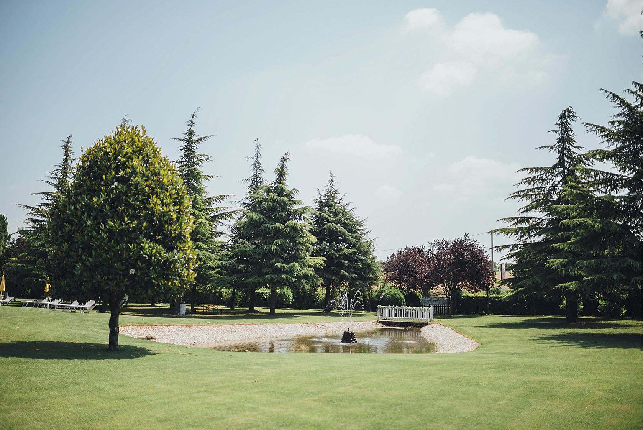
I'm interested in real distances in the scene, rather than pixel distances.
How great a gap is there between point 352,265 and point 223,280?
11.2 metres

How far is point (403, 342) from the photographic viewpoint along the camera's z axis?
18414 millimetres

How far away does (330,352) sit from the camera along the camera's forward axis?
1485 cm

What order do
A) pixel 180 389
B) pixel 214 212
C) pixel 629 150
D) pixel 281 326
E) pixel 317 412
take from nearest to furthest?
pixel 317 412
pixel 180 389
pixel 629 150
pixel 281 326
pixel 214 212

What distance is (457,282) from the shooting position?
118 ft

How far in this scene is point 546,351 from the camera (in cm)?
1332

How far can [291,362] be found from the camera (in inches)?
429

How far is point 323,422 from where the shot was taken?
6.12 metres

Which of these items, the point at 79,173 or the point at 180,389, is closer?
the point at 180,389

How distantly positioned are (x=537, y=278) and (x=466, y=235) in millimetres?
11864

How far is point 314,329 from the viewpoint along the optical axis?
75.4 ft

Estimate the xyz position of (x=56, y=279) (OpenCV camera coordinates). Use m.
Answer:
(-6.78, 1.65, 11.36)

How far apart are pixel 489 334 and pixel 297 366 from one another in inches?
491

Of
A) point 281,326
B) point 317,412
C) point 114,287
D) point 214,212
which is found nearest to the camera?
point 317,412

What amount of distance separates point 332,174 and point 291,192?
20.7ft

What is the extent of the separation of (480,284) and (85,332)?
93.7 feet

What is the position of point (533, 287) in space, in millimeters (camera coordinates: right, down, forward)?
(12617, 4294, 26492)

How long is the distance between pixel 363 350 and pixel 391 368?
547 cm

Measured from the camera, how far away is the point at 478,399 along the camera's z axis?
286 inches

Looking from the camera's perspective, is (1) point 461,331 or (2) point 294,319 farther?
(2) point 294,319

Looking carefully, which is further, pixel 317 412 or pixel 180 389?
pixel 180 389

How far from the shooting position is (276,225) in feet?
106

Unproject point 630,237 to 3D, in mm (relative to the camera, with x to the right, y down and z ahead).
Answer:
(12120, 896, 17483)
